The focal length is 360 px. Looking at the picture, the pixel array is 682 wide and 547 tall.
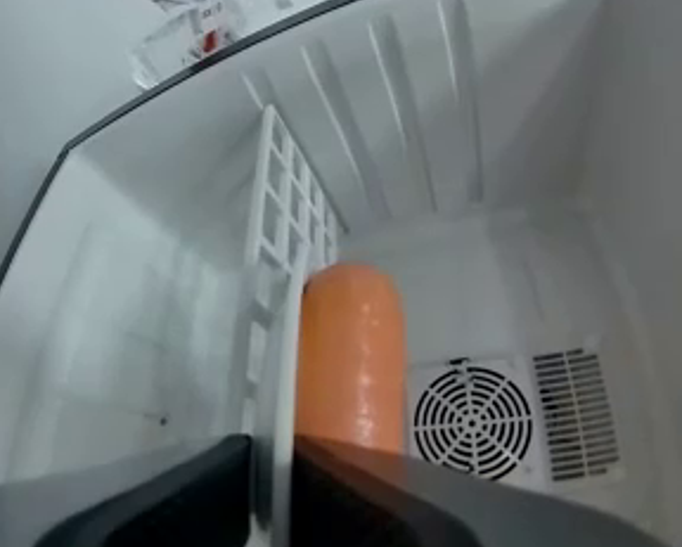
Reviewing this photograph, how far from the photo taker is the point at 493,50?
193 mm

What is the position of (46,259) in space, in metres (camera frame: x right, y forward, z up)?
(-0.210, 0.202, 0.009)

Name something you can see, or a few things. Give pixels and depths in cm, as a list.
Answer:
- round fan grille (474,420): 24.3 cm

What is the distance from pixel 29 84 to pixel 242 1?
252 mm

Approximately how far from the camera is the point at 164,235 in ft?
1.05

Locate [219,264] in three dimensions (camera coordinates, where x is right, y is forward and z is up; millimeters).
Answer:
(-133, 376, 10)

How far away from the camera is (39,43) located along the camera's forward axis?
0.25 meters

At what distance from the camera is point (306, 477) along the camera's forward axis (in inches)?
3.78

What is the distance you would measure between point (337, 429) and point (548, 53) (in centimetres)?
24.0

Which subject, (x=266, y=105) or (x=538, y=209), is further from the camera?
(x=538, y=209)

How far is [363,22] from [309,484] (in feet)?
0.72

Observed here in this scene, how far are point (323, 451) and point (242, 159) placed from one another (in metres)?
0.22

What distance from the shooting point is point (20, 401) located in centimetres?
16.6

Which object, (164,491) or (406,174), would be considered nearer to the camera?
(164,491)

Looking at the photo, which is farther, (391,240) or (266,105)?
(391,240)

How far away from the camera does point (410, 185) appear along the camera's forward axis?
293mm

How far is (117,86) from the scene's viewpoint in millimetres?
357

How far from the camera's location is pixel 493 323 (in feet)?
0.92
